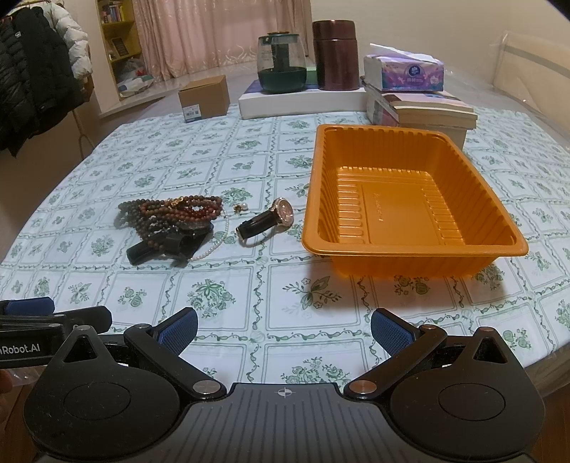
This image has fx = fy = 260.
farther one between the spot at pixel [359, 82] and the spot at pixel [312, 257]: the spot at pixel [359, 82]
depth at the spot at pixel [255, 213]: 13.8 inches
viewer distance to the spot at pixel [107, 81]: 52.7 inches
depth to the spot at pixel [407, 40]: 41.0 inches
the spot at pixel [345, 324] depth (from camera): 8.8 inches
